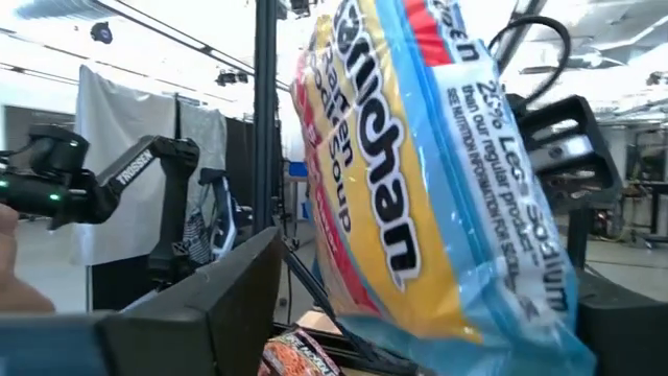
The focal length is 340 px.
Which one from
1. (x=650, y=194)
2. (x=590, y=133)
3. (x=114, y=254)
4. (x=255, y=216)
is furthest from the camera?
(x=650, y=194)

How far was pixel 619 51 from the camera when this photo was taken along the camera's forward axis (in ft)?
14.145

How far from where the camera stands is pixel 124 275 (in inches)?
98.18

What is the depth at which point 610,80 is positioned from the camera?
444.2 cm

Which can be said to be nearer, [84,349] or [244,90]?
[84,349]

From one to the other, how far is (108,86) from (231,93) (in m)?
2.484

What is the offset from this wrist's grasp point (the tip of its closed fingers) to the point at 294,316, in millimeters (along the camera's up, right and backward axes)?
(-275, -98, -649)

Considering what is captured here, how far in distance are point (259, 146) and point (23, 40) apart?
14.086 ft

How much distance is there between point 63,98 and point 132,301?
266.6cm

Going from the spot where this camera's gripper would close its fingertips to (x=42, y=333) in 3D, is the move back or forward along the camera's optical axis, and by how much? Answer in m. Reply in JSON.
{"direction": "back", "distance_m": 0.074}

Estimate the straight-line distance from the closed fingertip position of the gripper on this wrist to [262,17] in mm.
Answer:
681

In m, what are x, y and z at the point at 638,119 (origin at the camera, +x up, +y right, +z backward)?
(0.876, 4.035, -4.443)

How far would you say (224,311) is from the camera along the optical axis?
65mm

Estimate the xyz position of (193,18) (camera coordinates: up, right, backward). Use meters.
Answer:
(1.778, -1.488, -3.569)

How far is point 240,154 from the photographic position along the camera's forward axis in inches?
125.83

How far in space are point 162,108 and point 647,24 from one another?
16.670ft

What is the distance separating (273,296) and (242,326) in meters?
0.022

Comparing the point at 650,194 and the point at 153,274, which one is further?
the point at 650,194

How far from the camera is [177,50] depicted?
12.576ft

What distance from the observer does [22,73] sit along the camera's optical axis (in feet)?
11.388

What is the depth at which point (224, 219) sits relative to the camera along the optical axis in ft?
8.322

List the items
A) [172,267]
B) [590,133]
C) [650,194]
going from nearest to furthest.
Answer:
[590,133] → [172,267] → [650,194]

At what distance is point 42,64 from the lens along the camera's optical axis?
3.585 m

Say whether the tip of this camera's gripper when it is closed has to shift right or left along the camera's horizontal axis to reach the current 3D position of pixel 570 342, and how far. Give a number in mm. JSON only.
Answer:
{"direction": "right", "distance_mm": 31}

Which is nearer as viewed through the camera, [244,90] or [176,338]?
[176,338]

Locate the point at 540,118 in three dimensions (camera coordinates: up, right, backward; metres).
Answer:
(0.039, 0.119, -0.194)

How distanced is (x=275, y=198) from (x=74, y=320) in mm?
624
